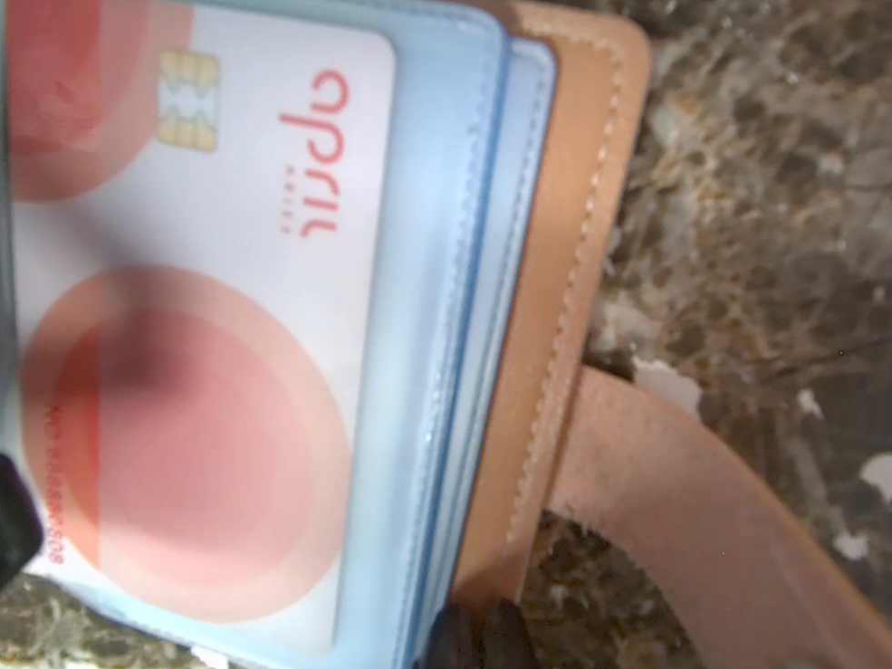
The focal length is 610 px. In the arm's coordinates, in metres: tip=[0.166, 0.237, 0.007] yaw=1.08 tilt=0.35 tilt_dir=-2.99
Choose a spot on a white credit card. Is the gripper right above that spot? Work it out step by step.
White credit card: at (198, 122)
Spot straight below the gripper: (474, 632)
Gap right in the image ≈ -0.032 m
Gap up in the image ≈ 0.071 m
Image right, in the arm's axes = (cos(yaw), sin(yaw)) = (cos(1.08), sin(1.08)) = (0.471, 0.882)
Image up, in the arm's axes = (-sin(yaw), cos(yaw)) = (-0.882, 0.471)
Move = gap right × image right + gap up × image up = -0.032 × (0.471, 0.882) + 0.071 × (-0.882, 0.471) = (-0.078, 0.005) m
Goal = tip + move = (0.166, 0.237) + (-0.078, 0.005) = (0.088, 0.242) m
Distance to move = √((-0.078)² + 0.005²) = 0.078 m
Lined up (within 0.02 m)? 0.078 ≥ 0.02, so no
